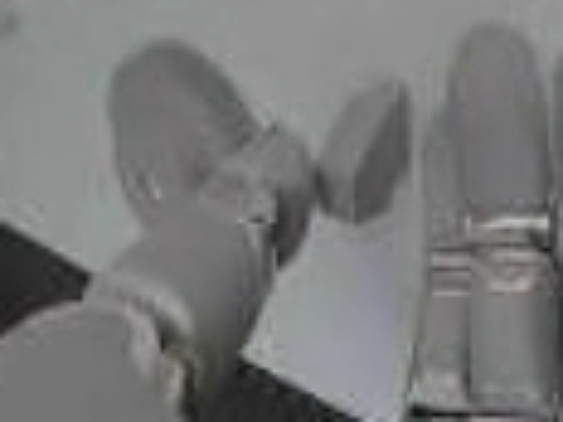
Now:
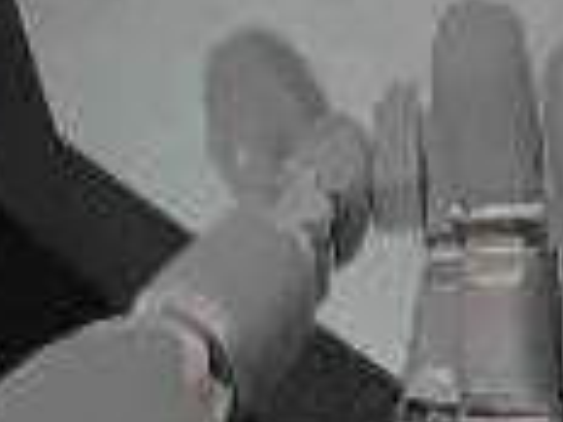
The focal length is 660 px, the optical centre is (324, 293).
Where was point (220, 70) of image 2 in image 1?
[125, 96]
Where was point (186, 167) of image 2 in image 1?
[101, 215]
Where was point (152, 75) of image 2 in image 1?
[59, 119]
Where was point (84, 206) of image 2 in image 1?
[15, 280]
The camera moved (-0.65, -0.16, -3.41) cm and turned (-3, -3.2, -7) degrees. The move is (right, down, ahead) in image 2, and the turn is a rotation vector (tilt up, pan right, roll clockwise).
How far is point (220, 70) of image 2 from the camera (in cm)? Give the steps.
Same point in image 1: (125, 96)
Lens distortion: too large to triangulate
Depth by eye: about 21.7 cm
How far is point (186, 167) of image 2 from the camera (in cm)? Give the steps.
Same point in image 1: (101, 215)
Lens distortion: too large to triangulate
Depth by eye: about 30.3 cm
